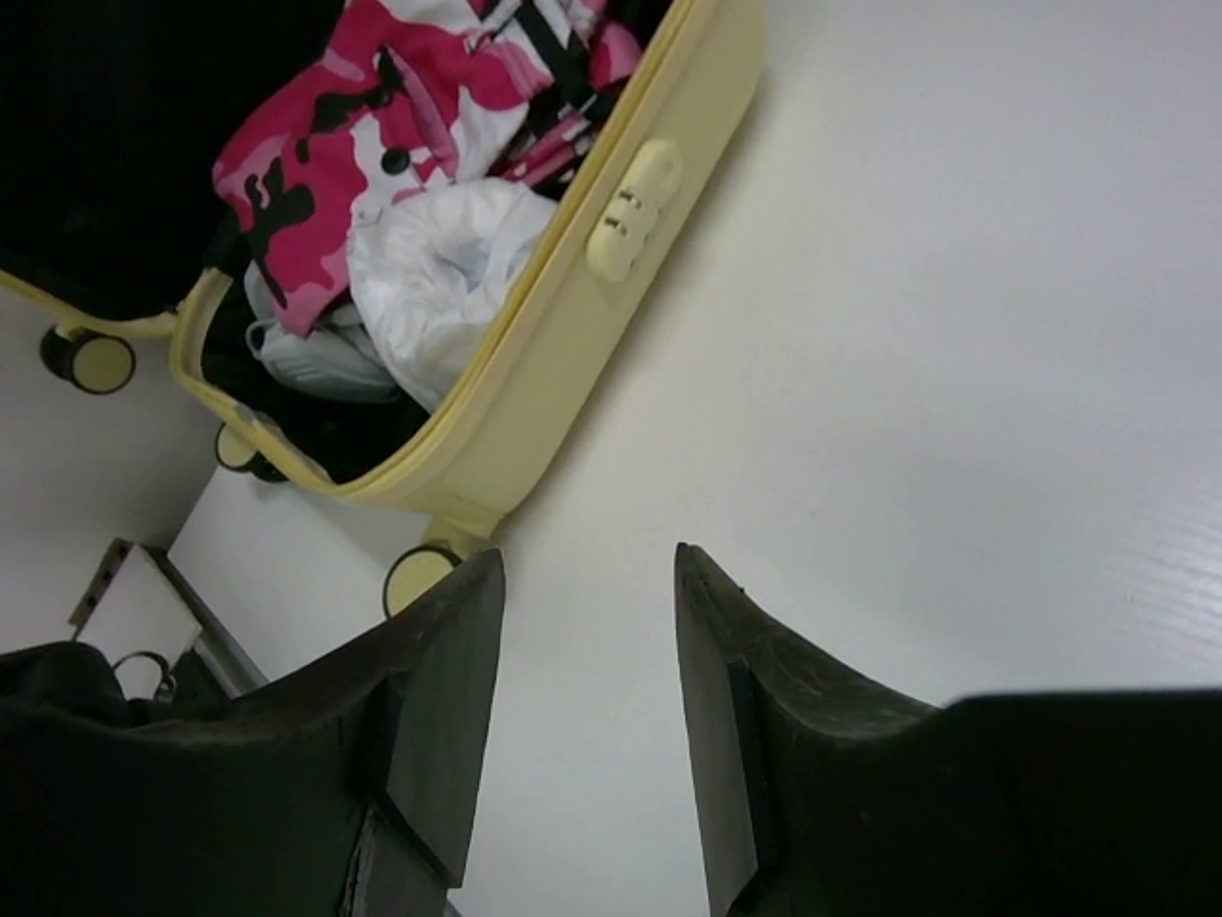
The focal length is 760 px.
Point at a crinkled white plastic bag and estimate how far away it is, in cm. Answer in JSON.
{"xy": [434, 266], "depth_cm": 38.6}
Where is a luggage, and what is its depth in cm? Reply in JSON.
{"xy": [464, 463], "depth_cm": 39.1}
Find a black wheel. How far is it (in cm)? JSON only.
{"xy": [96, 362], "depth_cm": 67.8}
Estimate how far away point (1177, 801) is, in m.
0.030
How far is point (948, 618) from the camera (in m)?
0.311
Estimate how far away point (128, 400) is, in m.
0.733
